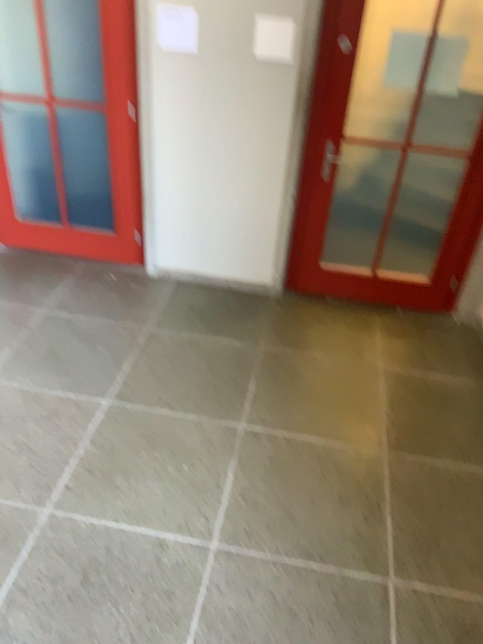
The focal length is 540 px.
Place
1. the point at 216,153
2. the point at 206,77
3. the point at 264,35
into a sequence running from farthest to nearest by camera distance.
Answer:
the point at 216,153 > the point at 206,77 > the point at 264,35

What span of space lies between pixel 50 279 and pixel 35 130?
106 cm

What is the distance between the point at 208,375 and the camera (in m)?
3.06

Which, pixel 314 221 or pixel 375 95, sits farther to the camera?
pixel 314 221

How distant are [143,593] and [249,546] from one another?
1.49 ft

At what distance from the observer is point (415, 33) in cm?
290

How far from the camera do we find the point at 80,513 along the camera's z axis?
2.29 metres

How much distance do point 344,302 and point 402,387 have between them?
903 mm

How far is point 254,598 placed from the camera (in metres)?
2.04

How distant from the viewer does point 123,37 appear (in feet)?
10.3

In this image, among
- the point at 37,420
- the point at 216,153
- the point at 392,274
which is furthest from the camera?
the point at 392,274

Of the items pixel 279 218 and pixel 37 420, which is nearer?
pixel 37 420

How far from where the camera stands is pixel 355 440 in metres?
2.73

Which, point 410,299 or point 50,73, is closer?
point 50,73

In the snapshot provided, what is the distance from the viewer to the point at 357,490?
248 centimetres

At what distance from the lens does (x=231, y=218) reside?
3617 mm

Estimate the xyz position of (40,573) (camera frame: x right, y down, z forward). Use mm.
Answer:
(-773, 997, 2072)

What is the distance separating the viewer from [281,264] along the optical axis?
3.72 metres

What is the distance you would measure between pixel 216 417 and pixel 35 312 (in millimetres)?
1460

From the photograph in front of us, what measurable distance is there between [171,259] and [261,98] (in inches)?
50.7

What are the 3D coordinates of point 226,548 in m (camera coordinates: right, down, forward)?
(-0.06, 0.95, 2.20)

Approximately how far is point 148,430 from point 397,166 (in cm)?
213

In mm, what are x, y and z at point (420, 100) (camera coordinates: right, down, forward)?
(1023, -1221, 3059)
